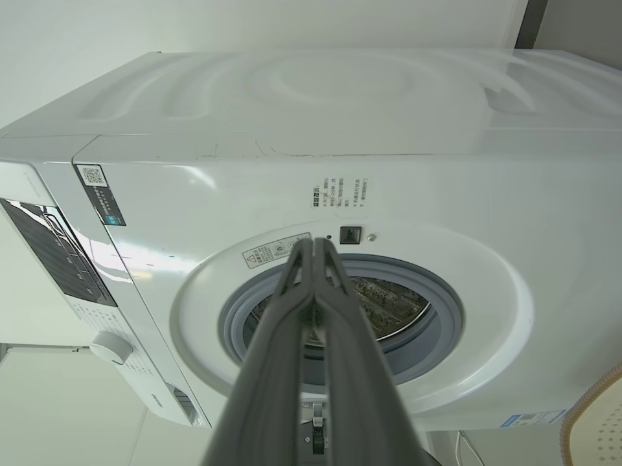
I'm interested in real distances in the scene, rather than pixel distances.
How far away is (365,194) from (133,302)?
307mm

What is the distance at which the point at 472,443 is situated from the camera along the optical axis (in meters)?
1.055

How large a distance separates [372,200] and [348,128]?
0.253 ft

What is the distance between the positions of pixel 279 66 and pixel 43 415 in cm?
161.3

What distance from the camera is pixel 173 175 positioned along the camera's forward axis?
270 millimetres

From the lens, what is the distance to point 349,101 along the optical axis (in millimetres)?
374

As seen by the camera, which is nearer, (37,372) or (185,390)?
(185,390)

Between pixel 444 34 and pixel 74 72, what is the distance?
0.869m

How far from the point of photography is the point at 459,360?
19.85 inches

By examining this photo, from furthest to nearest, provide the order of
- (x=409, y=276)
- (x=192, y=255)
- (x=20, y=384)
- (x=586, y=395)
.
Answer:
(x=20, y=384), (x=586, y=395), (x=409, y=276), (x=192, y=255)

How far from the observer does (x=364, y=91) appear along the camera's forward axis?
1.330 feet

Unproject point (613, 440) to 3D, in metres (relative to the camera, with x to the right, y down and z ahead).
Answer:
(0.448, 0.308, 0.448)

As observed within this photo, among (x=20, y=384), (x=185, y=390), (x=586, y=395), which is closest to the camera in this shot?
(x=586, y=395)

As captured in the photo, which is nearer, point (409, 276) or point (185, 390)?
point (409, 276)

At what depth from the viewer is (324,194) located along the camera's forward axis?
0.281 m

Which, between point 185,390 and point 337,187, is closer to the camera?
point 337,187

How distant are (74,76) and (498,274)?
3.146 feet

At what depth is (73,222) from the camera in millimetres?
307

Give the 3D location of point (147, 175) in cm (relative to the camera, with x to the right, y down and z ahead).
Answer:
(-14.0, -5.0, 27.0)

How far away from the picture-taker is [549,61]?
0.569 m

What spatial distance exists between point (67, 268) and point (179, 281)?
13.1 centimetres

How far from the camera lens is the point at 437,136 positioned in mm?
287

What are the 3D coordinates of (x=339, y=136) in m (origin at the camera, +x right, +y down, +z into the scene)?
(0.025, -0.089, 0.290)
